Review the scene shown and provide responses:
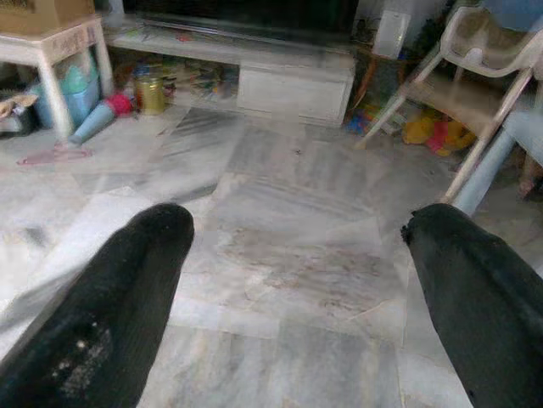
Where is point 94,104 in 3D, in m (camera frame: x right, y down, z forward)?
(-0.797, -0.437, 1.552)

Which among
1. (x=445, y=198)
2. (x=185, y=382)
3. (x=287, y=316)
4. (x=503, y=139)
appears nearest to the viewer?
(x=185, y=382)

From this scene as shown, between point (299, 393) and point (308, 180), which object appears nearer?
point (299, 393)

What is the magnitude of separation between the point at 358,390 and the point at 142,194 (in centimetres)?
91.2

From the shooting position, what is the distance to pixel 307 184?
1.382 m

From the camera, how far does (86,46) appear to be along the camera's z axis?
4.769 ft

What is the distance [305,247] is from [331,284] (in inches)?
6.06

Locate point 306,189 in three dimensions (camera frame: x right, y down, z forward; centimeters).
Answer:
(13.9, -4.6, 135.6)

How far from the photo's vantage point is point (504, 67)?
1199mm

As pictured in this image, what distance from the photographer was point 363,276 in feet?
3.451

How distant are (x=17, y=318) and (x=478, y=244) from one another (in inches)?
40.89

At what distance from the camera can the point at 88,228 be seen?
3.540ft

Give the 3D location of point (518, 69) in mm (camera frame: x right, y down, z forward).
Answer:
(871, -467, 1209)

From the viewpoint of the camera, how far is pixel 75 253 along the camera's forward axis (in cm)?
99.5

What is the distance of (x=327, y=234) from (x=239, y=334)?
468 mm

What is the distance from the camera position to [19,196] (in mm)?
1153

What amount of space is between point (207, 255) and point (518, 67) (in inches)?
47.50

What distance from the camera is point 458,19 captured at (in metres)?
1.317

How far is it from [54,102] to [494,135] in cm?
166.0

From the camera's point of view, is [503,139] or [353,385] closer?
[353,385]

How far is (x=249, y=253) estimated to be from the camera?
1071 mm

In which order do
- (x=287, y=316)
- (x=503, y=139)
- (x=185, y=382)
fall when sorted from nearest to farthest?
1. (x=185, y=382)
2. (x=287, y=316)
3. (x=503, y=139)
